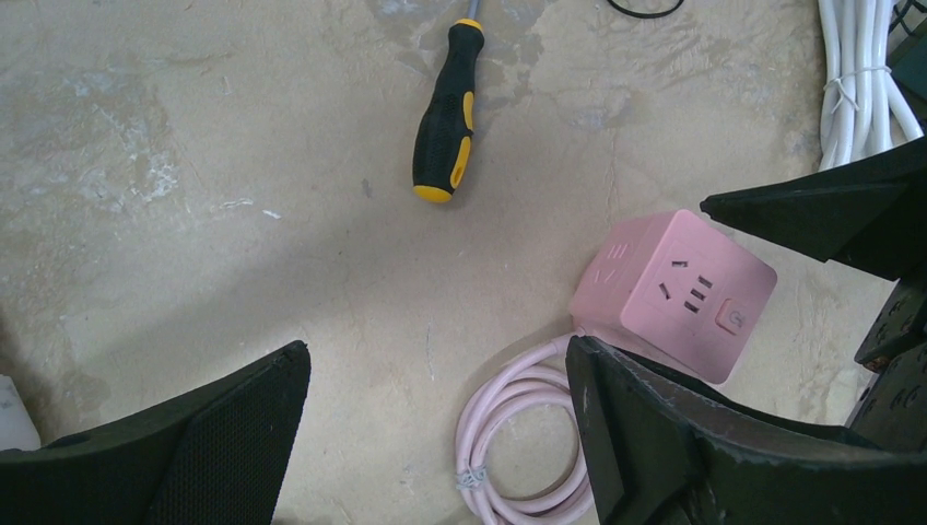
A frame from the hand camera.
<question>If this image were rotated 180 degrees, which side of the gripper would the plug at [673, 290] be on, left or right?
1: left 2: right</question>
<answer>1</answer>
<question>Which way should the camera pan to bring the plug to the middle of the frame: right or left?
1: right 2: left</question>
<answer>1</answer>
